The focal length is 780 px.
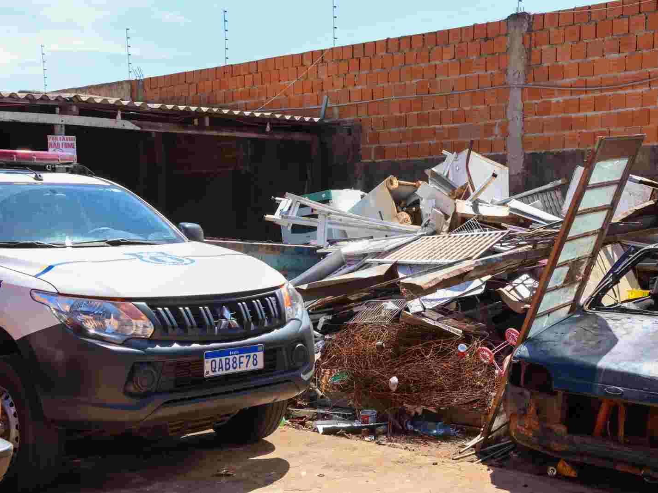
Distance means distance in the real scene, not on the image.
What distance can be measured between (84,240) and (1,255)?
22.7 inches

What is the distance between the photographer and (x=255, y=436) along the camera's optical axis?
215 inches

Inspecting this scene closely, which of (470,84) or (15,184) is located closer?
(15,184)

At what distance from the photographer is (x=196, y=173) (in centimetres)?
1745

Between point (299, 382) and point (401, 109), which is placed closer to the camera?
point (299, 382)

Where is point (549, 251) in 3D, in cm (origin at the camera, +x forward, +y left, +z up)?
(688, -195, -4)

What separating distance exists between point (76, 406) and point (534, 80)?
9837mm

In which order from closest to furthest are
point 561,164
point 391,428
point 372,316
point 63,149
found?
1. point 391,428
2. point 372,316
3. point 63,149
4. point 561,164

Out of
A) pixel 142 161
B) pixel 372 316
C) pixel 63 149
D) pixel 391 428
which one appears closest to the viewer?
pixel 391 428

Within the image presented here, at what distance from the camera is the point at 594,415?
4.61 metres

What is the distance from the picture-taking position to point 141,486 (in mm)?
4640

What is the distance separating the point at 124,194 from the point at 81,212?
0.54 metres

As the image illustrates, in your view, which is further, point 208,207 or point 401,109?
point 208,207

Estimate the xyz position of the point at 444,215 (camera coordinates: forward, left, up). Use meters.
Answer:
(9.19, -1.36, 0.37)

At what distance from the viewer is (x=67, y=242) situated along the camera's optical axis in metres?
5.00

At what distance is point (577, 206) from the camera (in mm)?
4991

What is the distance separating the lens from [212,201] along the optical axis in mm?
17067

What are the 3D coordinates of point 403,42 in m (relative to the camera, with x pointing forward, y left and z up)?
(13.67, -1.32, 3.59)

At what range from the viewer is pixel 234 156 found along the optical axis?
54.1ft

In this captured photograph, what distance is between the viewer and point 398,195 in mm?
11768

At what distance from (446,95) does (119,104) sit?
5.34 metres

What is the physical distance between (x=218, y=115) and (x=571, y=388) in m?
9.85

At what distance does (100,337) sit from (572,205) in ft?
9.75
